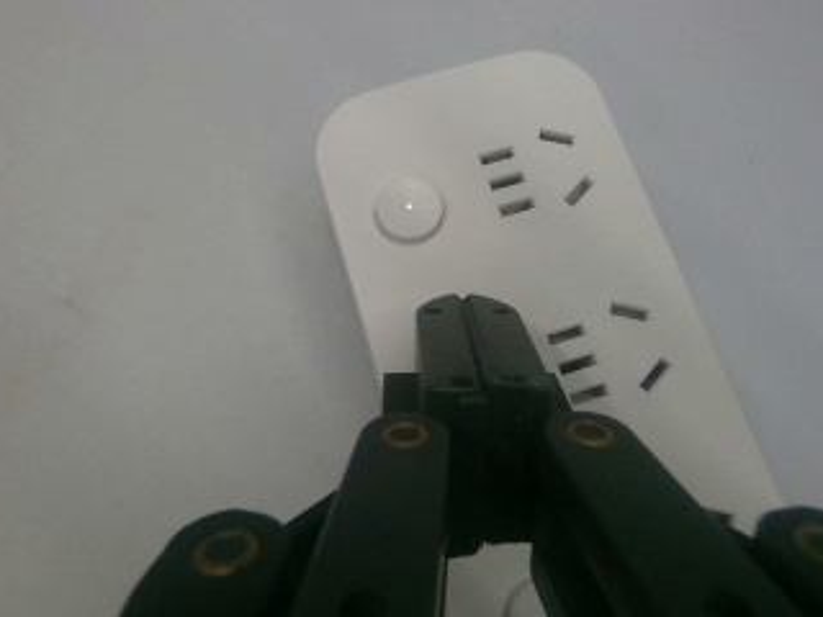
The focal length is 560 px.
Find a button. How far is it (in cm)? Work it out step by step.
Pixel: (410, 206)
Edges: (376, 209), (443, 209)
Size in the image = 443 - 376 = 67 px
Physical size: about 1.4 cm
Distance = focal length * physical size / size in the image = 560 * 1.4 / 67 = 11.7 cm
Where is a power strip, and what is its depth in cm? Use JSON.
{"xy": [487, 196], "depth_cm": 11.9}
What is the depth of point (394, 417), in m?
0.07
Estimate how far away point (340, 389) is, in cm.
14.1
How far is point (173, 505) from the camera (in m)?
0.13
